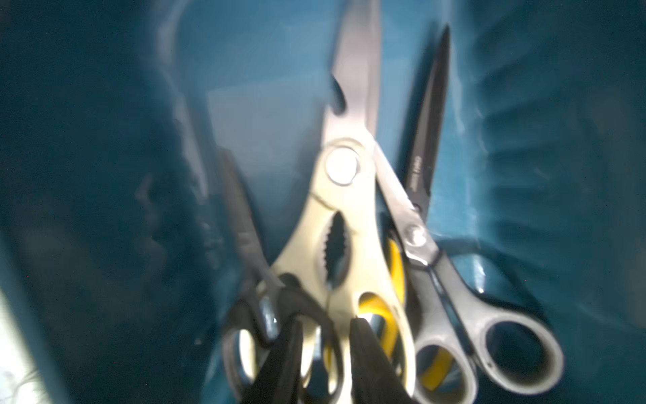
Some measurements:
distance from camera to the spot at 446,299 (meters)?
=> 0.10
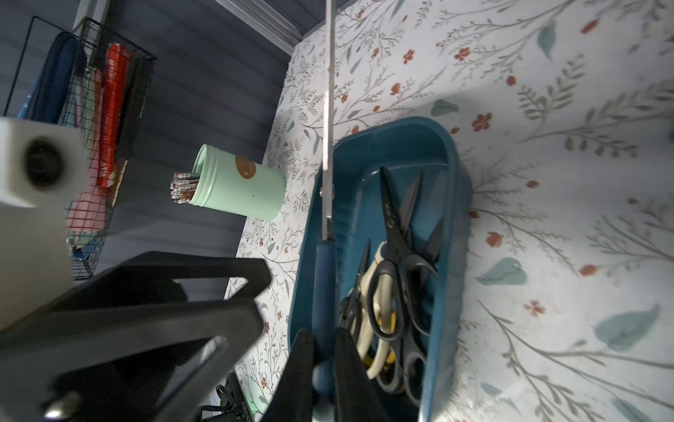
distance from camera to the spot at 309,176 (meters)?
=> 0.43
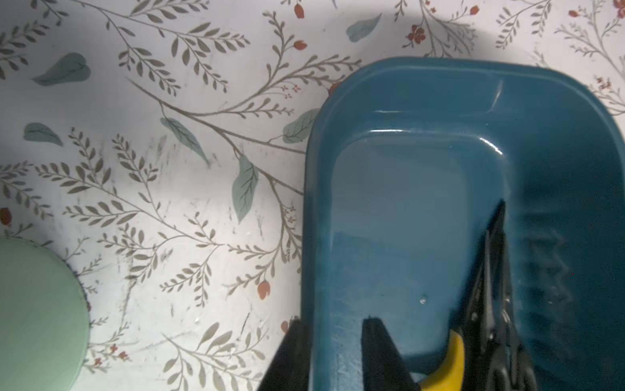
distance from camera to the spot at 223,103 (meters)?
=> 0.18
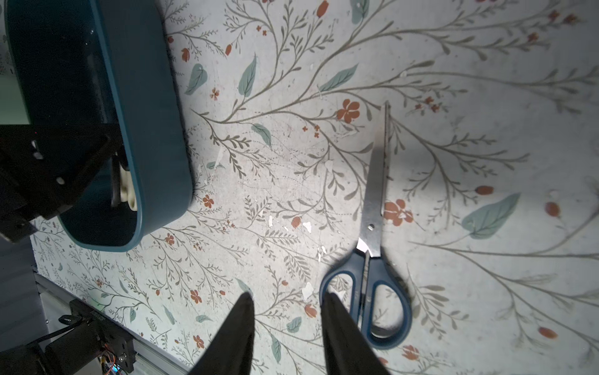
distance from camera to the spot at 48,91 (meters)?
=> 0.23
